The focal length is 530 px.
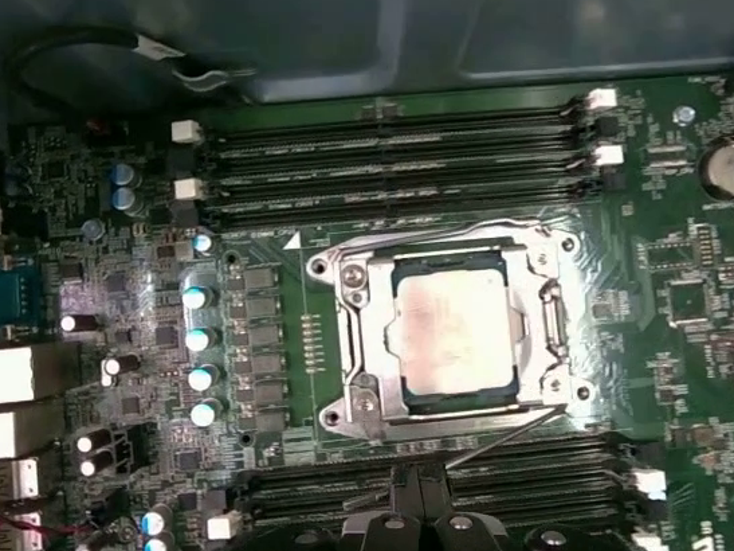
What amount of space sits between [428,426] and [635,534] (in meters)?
0.08

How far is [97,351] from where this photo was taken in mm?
199

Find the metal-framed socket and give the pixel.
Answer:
(345, 352)

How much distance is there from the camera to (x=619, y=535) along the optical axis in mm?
186

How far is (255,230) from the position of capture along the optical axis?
0.20 metres

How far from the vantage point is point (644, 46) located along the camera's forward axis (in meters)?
0.18

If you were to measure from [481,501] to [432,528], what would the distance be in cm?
9.2

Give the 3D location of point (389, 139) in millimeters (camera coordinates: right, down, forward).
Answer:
(9, -52, 203)

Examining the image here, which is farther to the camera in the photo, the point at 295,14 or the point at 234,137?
the point at 234,137

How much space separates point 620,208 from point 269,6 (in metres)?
0.15

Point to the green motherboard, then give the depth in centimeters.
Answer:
[707,352], 20.1 centimeters

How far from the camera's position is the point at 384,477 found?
0.20 m

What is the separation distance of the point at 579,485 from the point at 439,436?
5.5 cm

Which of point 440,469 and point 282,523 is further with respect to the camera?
point 282,523

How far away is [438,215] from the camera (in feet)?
0.66

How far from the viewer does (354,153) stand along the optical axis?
201mm

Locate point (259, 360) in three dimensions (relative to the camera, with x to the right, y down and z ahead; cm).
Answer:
(-3.9, 3.1, 19.3)

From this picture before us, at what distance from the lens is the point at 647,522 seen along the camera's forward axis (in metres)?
0.18
